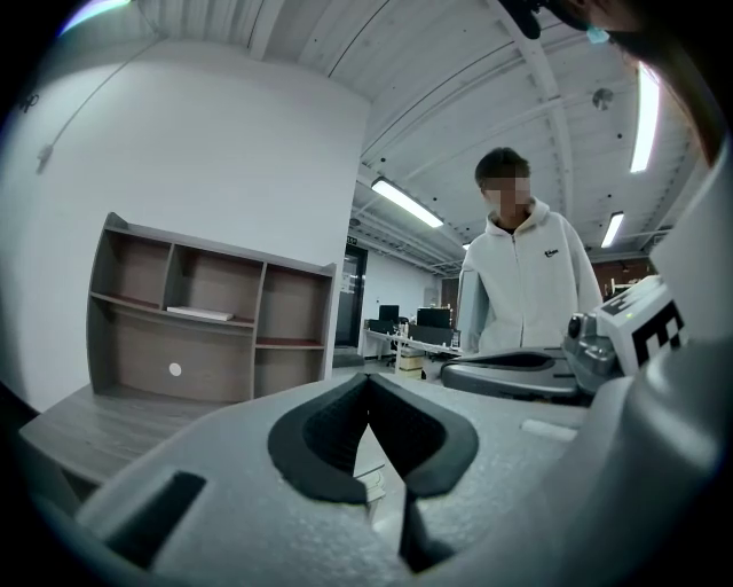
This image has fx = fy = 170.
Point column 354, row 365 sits 3.52 m from the camera.
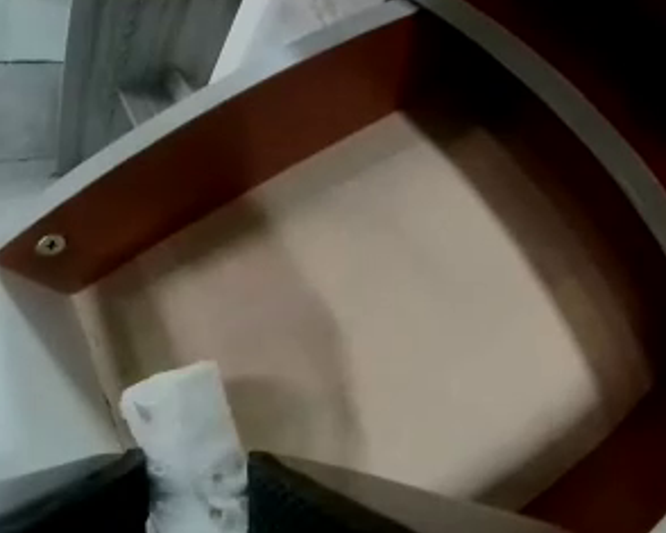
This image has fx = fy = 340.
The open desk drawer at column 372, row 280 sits 0.15 m from the camera.
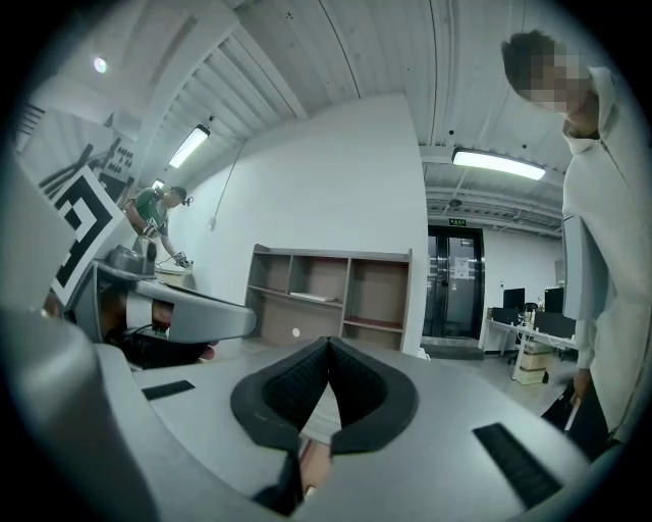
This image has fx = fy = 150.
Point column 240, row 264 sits 1.11 m from the camera.
